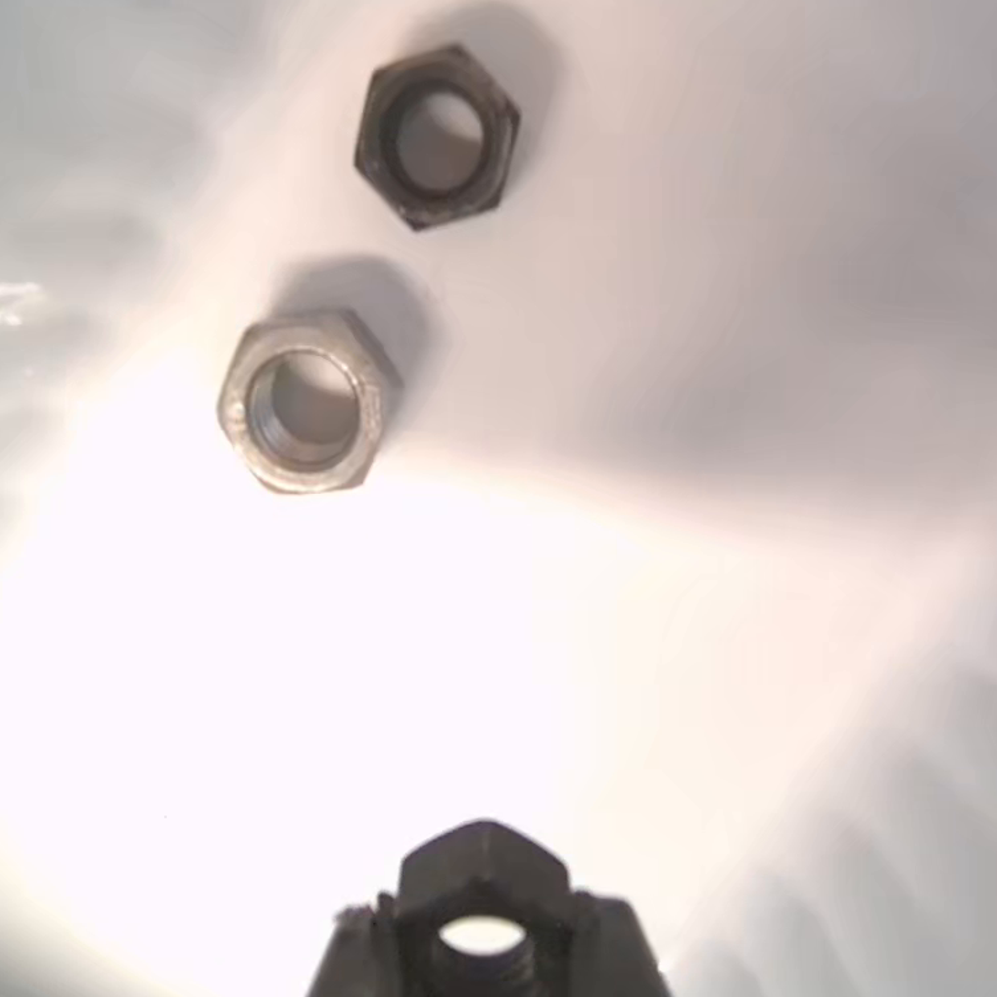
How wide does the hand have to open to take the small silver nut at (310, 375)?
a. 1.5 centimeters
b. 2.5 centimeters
b. 2.5 centimeters
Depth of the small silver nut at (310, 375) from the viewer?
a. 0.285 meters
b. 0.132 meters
b. 0.132 meters
